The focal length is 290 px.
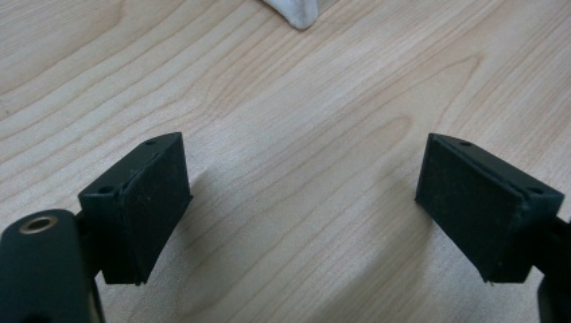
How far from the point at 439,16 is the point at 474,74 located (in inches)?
1.39

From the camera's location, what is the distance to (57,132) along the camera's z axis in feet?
0.366

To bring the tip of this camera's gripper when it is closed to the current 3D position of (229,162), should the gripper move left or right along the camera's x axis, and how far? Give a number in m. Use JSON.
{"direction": "left", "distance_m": 0.025}

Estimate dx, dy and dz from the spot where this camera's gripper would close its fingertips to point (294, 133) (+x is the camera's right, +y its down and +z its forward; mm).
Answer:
(-1, -6, 5)

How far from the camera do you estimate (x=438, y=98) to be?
0.120 m

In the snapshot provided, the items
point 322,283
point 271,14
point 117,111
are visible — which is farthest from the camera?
point 271,14

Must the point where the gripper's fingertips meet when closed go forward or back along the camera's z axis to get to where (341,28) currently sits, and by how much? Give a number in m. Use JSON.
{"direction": "forward", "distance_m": 0.027}

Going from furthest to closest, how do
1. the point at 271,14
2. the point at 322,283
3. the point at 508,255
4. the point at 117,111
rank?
the point at 271,14 → the point at 117,111 → the point at 322,283 → the point at 508,255

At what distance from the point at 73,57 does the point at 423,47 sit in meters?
0.154

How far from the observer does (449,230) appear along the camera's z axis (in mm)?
82

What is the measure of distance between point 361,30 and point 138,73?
10.1 cm

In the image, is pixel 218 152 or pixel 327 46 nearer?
pixel 218 152

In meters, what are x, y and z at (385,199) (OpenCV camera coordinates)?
(0.035, 0.013, 0.103)

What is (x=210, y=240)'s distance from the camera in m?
0.097

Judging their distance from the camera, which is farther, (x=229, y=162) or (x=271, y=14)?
(x=271, y=14)

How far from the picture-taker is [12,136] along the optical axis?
0.111 m

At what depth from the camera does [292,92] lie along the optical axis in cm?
12.0

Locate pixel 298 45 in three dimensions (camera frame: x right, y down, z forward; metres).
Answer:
(0.006, -0.052, 0.130)

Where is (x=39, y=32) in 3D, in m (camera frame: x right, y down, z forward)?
(-0.111, -0.058, 0.131)

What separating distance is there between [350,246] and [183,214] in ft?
0.188

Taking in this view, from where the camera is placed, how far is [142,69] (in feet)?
0.406

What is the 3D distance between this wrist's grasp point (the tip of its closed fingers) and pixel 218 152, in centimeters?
3.0

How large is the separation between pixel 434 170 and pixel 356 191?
2.7cm

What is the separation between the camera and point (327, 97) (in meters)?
0.119

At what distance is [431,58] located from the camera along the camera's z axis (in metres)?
0.128

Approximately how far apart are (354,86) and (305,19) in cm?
4.0

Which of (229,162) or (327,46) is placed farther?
(327,46)
